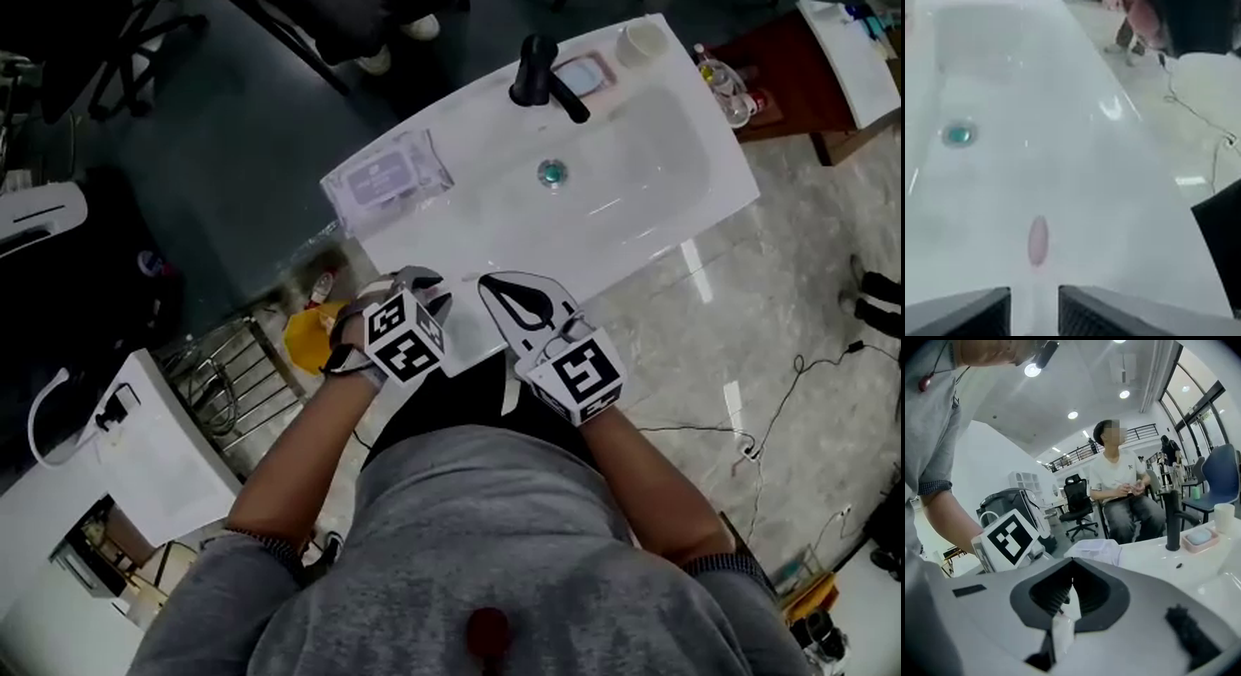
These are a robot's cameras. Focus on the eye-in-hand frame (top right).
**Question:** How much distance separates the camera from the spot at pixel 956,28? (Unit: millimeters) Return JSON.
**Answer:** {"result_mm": 375}

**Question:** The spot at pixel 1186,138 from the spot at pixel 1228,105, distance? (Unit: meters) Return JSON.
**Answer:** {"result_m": 0.74}

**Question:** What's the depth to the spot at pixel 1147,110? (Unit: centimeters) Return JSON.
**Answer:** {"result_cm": 168}

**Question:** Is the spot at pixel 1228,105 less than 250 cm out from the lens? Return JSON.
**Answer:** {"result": true}

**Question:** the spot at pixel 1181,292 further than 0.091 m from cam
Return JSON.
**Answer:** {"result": true}

